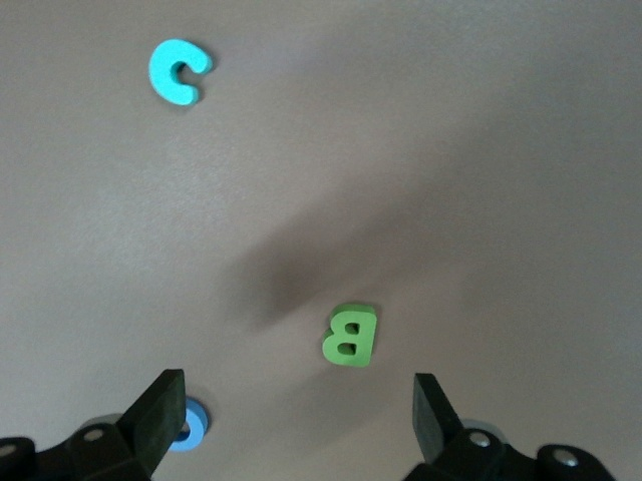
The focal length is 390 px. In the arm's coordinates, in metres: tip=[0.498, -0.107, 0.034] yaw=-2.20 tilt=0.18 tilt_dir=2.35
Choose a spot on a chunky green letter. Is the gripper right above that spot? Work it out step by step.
Chunky green letter: pixel (348, 340)
Spot straight below the gripper: (306, 342)
Gap right in the picture: about 0.021 m
Gap up in the picture: about 0.004 m
Picture right, in the arm's axes = (cos(yaw), sin(yaw)) = (cos(-2.20), sin(-2.20)) = (-0.589, -0.808)
Picture up, in the arm's axes = (-sin(yaw), cos(yaw)) = (0.808, -0.589)
Move = gap right * picture right + gap up * picture up = 0.021 * (-0.589, -0.808) + 0.004 * (0.808, -0.589) = (-0.009, -0.019) m
New position = tip + move = (0.498, -0.107) + (-0.009, -0.019) = (0.489, -0.126) m
Length of the move = sqrt((-0.009)^2 + (-0.019)^2) = 0.021 m
Lined up (within 0.02 m)? 0.021 >= 0.02, so no
